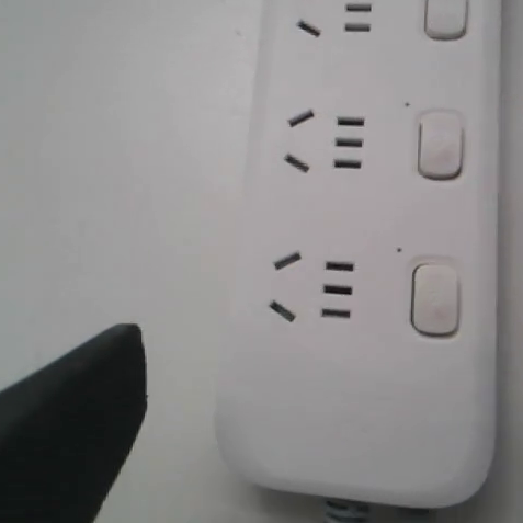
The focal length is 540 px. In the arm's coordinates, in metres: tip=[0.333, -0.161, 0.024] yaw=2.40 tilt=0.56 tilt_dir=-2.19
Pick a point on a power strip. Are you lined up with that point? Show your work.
Power strip: at (363, 363)
Spot straight below the gripper: (349, 378)
Error right in the image ≈ 0.003 m
Error up in the image ≈ 0.004 m
Image right, in the arm's axes = (cos(yaw), sin(yaw)) = (cos(2.40), sin(2.40)) = (-0.737, 0.675)
Image up, in the arm's axes = (-sin(yaw), cos(yaw)) = (-0.675, -0.737)
Move = error right · image right + error up · image up = 0.003 · (-0.737, 0.675) + 0.004 · (-0.675, -0.737) = (-0.005, -0.001) m
New position = tip + move = (0.333, -0.161) + (-0.005, -0.001) = (0.328, -0.162) m
Distance to move = √((-0.005)² + (-0.001)²) = 0.005 m
Lined up (within 0.02 m)? 0.005 < 0.02, so yes
